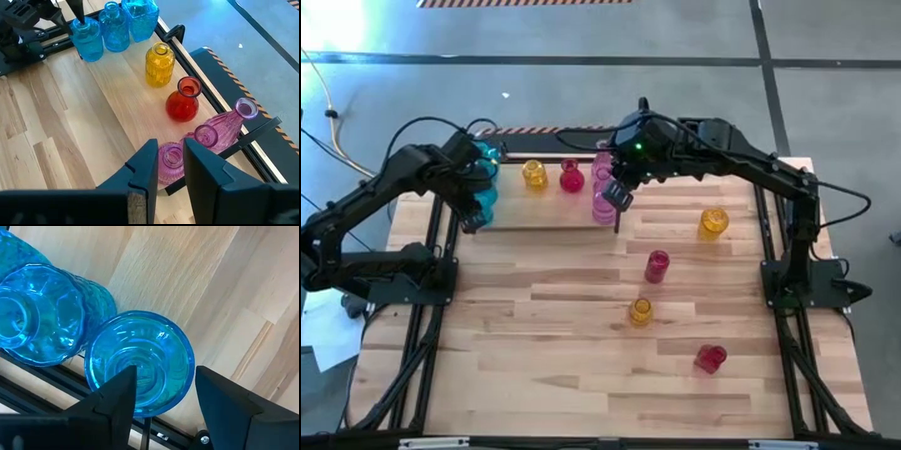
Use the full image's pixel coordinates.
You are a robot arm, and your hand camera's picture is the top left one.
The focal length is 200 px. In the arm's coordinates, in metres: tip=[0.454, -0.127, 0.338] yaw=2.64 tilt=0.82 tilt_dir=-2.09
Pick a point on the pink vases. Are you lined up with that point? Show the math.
Pink vases: pixel (210, 133)
Where the gripper would land if lowered vertically: (154, 194)
Error right in the picture ≈ 0.083 m
Error up in the picture ≈ 0.077 m
Picture right, in the arm's axes = (cos(yaw), sin(yaw)) = (cos(2.64), sin(2.64)) = (-0.877, 0.481)
Picture up, in the arm's axes = (-sin(yaw), cos(yaw)) = (-0.481, -0.877)
Move = error right × picture right + error up × picture up = 0.083 × (-0.877, 0.481) + 0.077 × (-0.481, -0.877) = (-0.110, -0.028) m
New position = tip + move = (0.454, -0.127) + (-0.110, -0.028) = (0.344, -0.155) m
Distance to move = √((-0.110)² + (-0.028)²) = 0.114 m
Lined up (within 0.02 m)? 0.114 ≥ 0.02, so no
